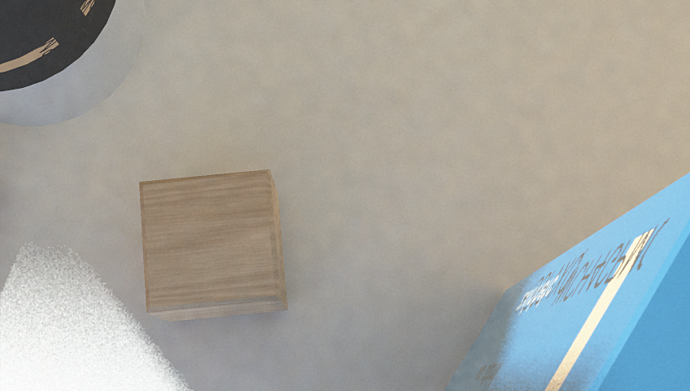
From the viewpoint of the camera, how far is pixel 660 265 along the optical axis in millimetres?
133

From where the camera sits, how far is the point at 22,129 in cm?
34.0

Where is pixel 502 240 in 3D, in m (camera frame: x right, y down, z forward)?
(0.053, 0.015, 0.332)

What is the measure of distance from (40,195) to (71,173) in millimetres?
13

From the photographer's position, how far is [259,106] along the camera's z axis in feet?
1.120

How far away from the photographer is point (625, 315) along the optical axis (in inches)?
5.29

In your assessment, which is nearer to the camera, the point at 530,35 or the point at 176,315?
the point at 176,315

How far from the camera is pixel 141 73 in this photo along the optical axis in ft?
1.127

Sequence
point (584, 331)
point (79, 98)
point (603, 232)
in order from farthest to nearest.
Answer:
1. point (79, 98)
2. point (603, 232)
3. point (584, 331)

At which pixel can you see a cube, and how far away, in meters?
(212, 246), 0.292 meters

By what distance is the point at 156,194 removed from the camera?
295mm

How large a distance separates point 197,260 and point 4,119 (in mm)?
95

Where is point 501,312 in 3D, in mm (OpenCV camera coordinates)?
(47, 35, 297)

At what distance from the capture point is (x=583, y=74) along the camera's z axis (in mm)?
343

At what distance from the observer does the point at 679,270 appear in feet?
0.428

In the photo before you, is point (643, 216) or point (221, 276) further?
point (221, 276)

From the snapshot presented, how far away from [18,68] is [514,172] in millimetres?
163

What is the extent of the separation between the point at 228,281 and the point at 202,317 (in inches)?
1.45
